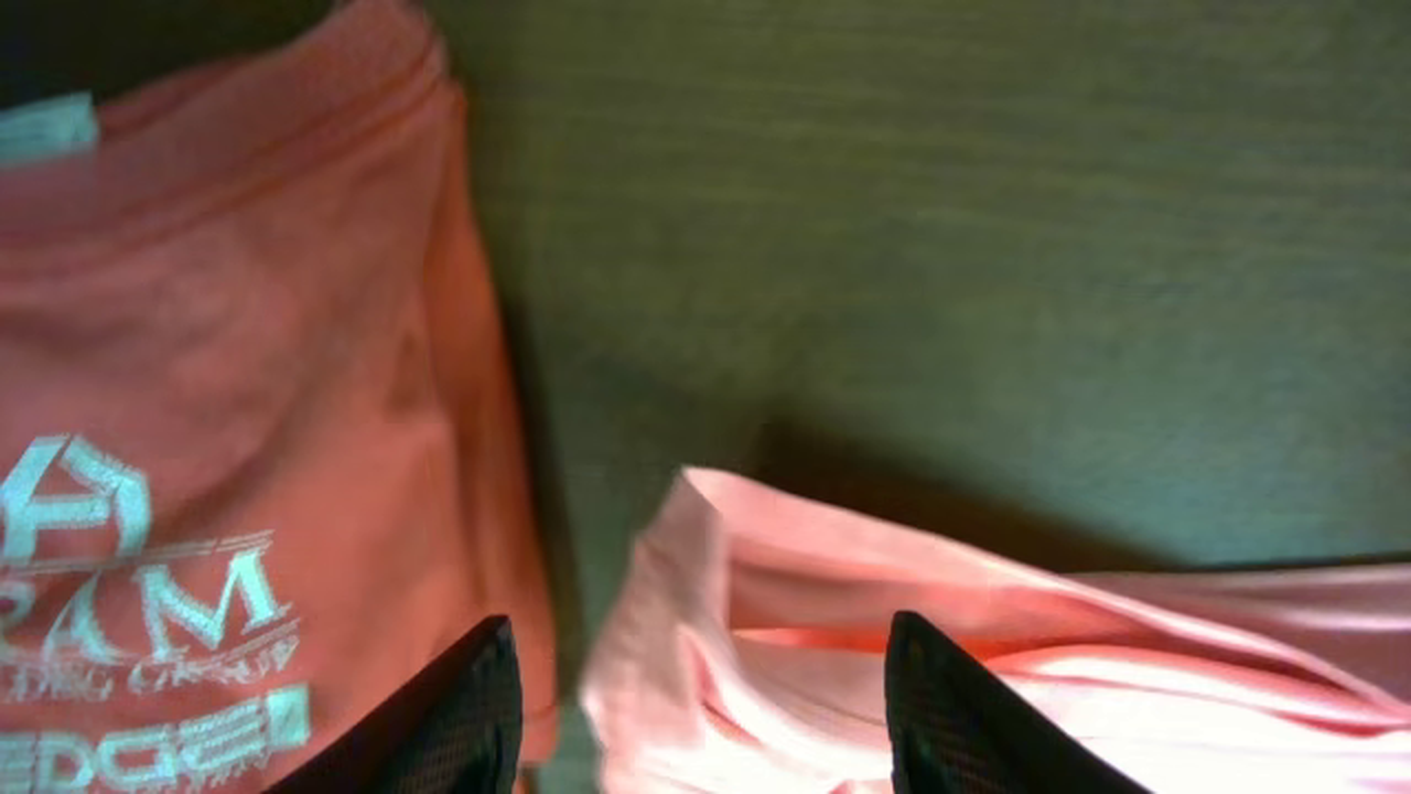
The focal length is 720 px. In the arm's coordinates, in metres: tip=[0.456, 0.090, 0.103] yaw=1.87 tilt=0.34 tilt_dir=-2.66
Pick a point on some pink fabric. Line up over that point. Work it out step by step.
Pink fabric: at (1222, 680)
Spot straight below the gripper: (729, 471)
Offset right in the image ~ 0.135 m
Offset up in the image ~ -0.051 m
Image right, in the arm's axes = (cos(yaw), sin(yaw)) = (cos(1.87), sin(1.87)) = (-0.295, 0.956)
Image up, in the arm's axes = (-sin(yaw), cos(yaw)) = (-0.956, -0.295)
Move = offset right * image right + offset up * image up = 0.135 * (-0.295, 0.956) + (-0.051) * (-0.956, -0.295) = (0.009, 0.144) m
Goal = tip + move = (0.456, 0.090) + (0.009, 0.144) = (0.465, 0.234) m
Distance to move = sqrt(0.009**2 + 0.144**2) = 0.144 m
Lined up to begin with (within 0.02 m)? 0.144 >= 0.02, so no
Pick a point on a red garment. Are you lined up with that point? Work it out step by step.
Red garment: at (267, 497)
Spot straight below the gripper: (729, 471)
Offset right in the image ~ -0.111 m
Offset up in the image ~ -0.001 m
Image right, in the arm's axes = (cos(yaw), sin(yaw)) = (cos(1.87), sin(1.87)) = (-0.295, 0.956)
Image up, in the arm's axes = (-sin(yaw), cos(yaw)) = (-0.956, -0.295)
Move = offset right * image right + offset up * image up = -0.111 * (-0.295, 0.956) + (-0.001) * (-0.956, -0.295) = (0.034, -0.106) m
Goal = tip + move = (0.456, 0.090) + (0.034, -0.106) = (0.490, -0.016) m
Distance to move = sqrt(0.034**2 + (-0.106)**2) = 0.111 m
Lined up (within 0.02 m)? 0.111 >= 0.02, so no
